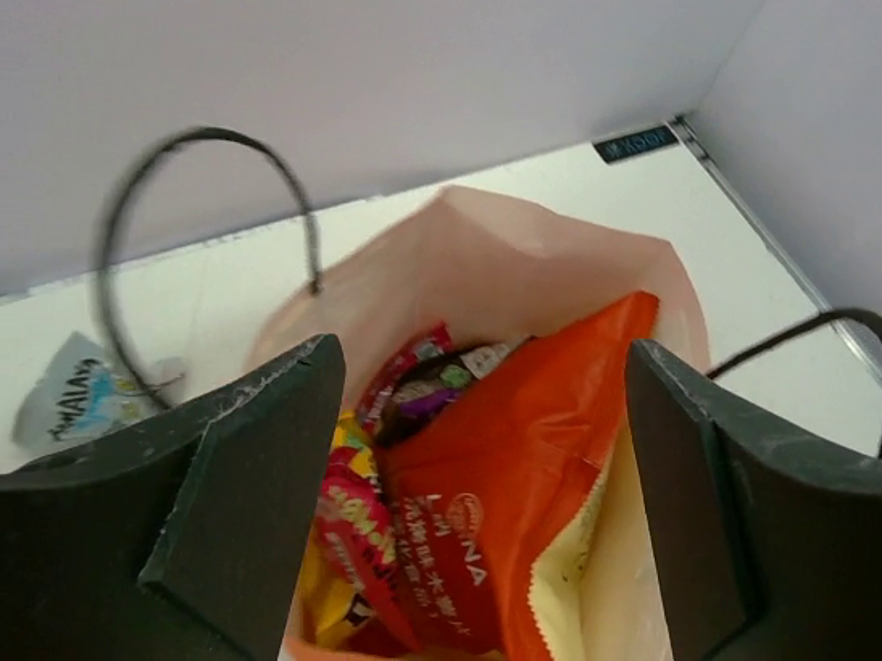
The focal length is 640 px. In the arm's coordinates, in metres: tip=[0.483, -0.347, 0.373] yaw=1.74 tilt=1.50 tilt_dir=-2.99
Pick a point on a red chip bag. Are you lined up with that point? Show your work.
Red chip bag: pixel (495, 487)
Spot straight below the gripper: (407, 527)
Gap right in the image ~ 0.031 m
Gap up in the image ~ 0.007 m
Image right, in the arm's axes = (cos(yaw), sin(yaw)) = (cos(1.74), sin(1.74)) = (-0.168, 0.986)
Image up, in the arm's axes = (-sin(yaw), cos(yaw)) = (-0.986, -0.168)
Move = gap right * image right + gap up * image up = 0.031 * (-0.168, 0.986) + 0.007 * (-0.986, -0.168) = (-0.012, 0.029) m
Goal = tip + move = (0.483, -0.347) + (-0.012, 0.029) = (0.471, -0.318) m
Distance to move = sqrt((-0.012)**2 + 0.029**2) = 0.031 m
Lined up (within 0.02 m)? 0.031 >= 0.02, so no
